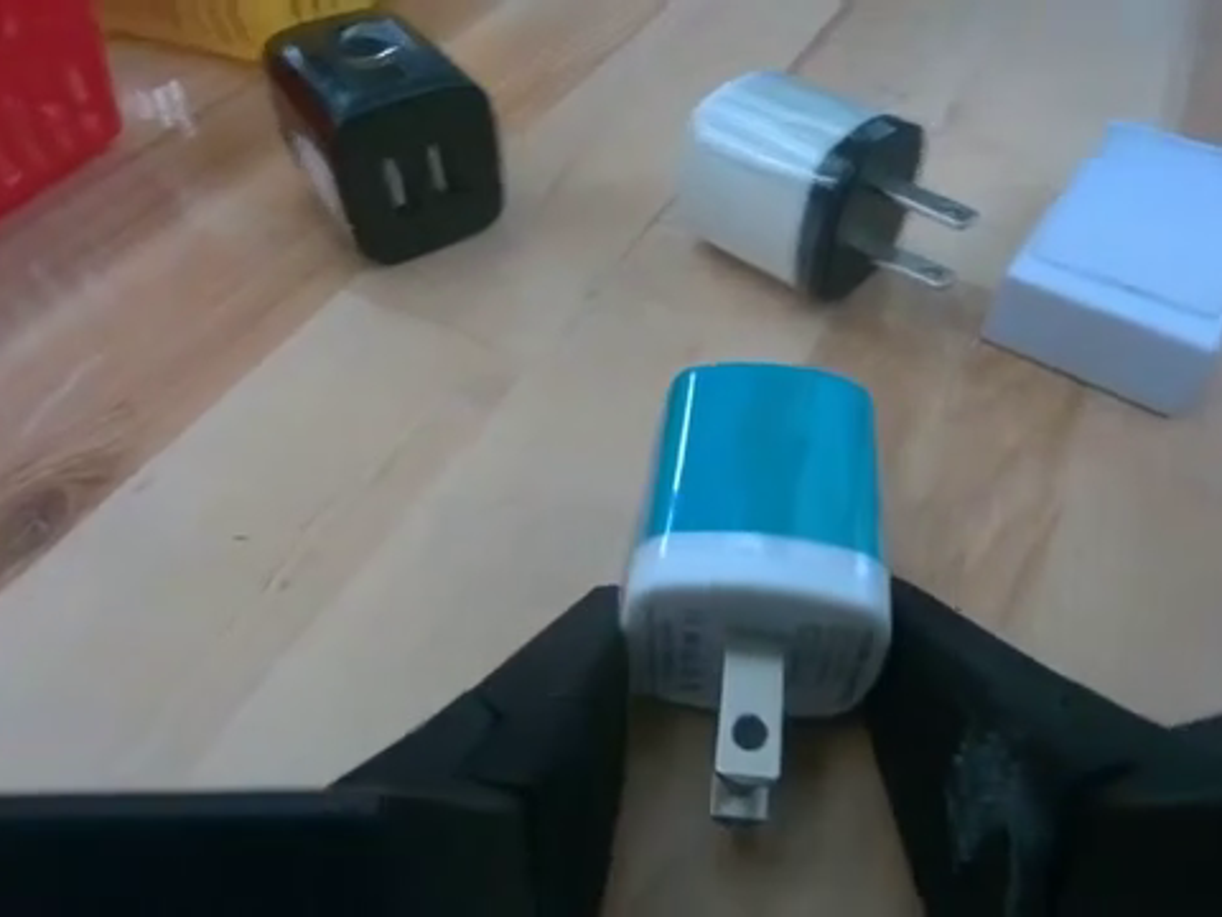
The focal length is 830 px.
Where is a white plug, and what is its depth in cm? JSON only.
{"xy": [785, 187], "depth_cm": 14.7}
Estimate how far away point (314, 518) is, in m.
0.13
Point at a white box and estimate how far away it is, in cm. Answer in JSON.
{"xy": [1139, 230], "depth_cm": 15.6}
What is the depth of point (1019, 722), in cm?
6.7
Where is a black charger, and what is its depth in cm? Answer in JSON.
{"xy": [385, 133], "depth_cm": 15.1}
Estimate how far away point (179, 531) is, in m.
0.13
